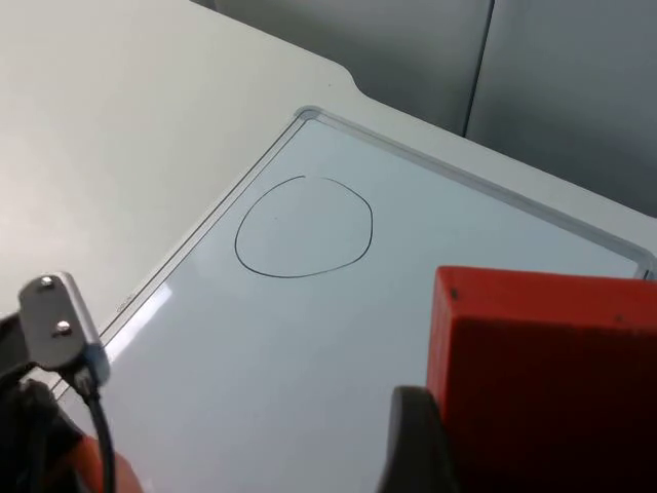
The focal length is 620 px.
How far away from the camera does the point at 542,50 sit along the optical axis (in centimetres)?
61.9

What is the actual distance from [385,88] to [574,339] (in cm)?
73.9

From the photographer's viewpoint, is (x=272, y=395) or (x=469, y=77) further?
(x=469, y=77)

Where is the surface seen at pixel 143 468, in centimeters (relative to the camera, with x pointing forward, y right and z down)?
(48.9, -14.3, 15.9)

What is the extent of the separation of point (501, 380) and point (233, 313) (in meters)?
0.475

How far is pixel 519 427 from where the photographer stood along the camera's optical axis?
10.2 centimetres

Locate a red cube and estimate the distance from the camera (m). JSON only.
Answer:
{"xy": [544, 380], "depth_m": 0.099}

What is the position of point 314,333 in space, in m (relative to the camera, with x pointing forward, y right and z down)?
(0.547, -0.011, 0.060)

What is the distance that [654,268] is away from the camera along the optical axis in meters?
0.580

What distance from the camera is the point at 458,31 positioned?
2.171 ft

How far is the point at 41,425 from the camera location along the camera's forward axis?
12.93 inches

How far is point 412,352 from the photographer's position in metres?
0.535

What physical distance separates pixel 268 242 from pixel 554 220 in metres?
0.280

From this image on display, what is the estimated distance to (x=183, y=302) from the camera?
1.869ft

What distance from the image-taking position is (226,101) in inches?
28.49

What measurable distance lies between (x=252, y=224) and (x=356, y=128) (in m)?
0.169

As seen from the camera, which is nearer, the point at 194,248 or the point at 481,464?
the point at 481,464

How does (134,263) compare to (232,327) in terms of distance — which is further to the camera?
(134,263)
